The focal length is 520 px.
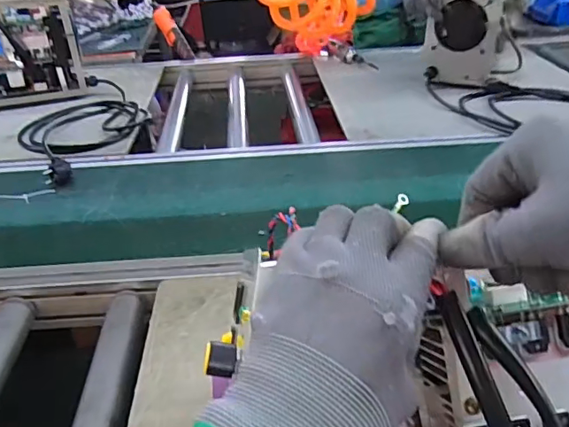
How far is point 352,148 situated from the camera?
3.326 feet

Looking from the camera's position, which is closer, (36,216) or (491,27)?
(36,216)

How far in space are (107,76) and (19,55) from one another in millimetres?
270

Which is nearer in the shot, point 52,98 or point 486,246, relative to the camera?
point 486,246

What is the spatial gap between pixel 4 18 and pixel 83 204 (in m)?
0.626

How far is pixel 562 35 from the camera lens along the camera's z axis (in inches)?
64.20

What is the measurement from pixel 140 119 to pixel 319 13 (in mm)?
729

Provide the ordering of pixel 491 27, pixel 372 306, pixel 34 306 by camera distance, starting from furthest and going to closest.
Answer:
pixel 491 27 > pixel 34 306 > pixel 372 306

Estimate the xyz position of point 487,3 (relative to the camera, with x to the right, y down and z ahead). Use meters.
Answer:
(0.441, -0.458, 1.164)

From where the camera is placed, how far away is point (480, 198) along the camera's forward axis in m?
0.263

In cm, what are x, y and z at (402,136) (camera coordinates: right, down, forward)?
(23.0, -15.0, 103.7)

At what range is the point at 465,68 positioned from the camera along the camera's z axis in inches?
49.49

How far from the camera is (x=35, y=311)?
687 millimetres

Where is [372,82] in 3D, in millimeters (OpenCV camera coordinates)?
(212, -314, 1268)

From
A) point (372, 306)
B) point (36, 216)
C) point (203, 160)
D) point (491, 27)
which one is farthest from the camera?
point (491, 27)

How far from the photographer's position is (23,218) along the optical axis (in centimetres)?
81.7

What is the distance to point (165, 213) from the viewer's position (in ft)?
2.690

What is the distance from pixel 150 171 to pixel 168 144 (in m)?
0.206

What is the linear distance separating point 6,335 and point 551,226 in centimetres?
62.7

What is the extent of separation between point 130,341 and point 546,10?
163.4 centimetres

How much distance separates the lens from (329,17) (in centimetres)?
49.5

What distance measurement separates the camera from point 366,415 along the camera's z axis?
0.699 feet

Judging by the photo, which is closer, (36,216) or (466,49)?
(36,216)
